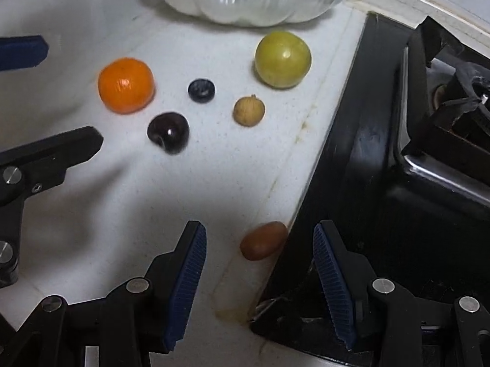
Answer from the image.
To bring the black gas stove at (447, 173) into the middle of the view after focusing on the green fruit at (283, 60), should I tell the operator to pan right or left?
right
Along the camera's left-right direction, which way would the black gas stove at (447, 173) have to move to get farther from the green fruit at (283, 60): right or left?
right
